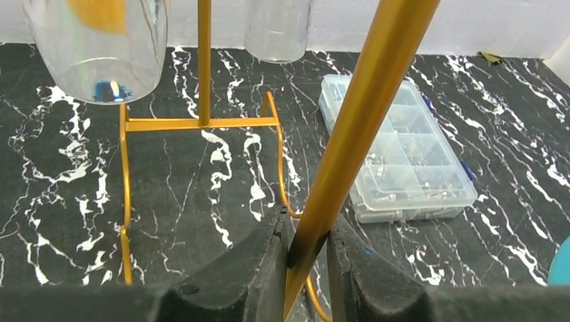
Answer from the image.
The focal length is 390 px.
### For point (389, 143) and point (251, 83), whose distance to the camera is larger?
I think point (251, 83).

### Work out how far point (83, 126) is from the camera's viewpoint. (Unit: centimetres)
That's 42.2 centimeters.

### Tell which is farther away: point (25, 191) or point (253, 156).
Point (253, 156) is farther.

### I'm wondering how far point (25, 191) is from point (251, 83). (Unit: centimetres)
That's roughly 28.1 centimeters.

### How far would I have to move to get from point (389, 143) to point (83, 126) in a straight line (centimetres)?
~32.9 centimeters

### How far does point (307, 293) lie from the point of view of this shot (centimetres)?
It's 34.7 centimeters away.

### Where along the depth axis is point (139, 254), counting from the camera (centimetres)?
Maybe 34.2 centimeters.

